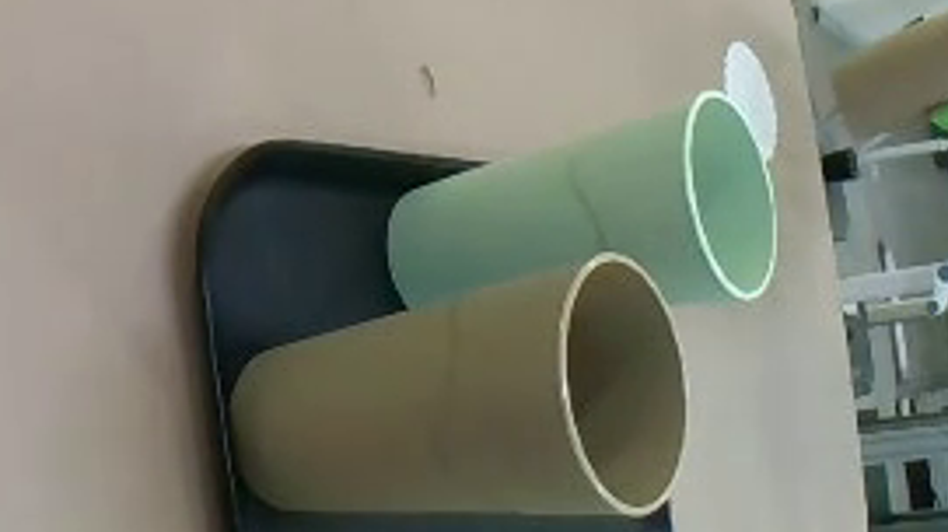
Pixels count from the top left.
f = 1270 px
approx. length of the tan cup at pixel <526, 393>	16.7 centimetres
